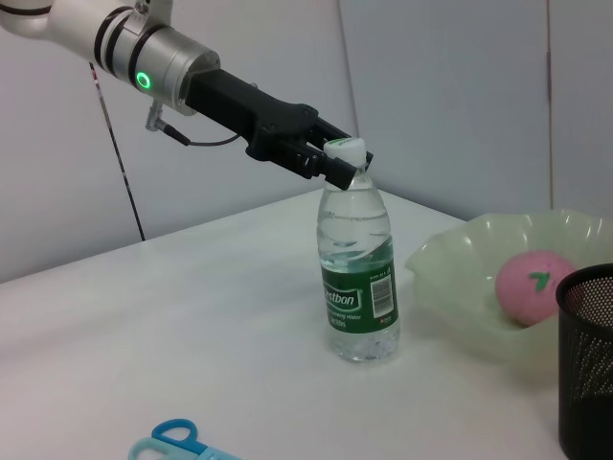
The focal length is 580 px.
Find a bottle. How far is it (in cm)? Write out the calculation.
Location: (354, 230)
Opposite edges: (343, 139), (368, 360)
Span in pixels = √((368 - 343)² + (360 - 139)²) = 222 px
Real span ≈ 17.7 cm
Depth = focal length × real span / span in pixels = 580 × 17.7 / 222 = 46.2 cm
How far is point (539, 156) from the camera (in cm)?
61.0
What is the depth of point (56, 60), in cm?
76.5
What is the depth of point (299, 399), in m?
0.453
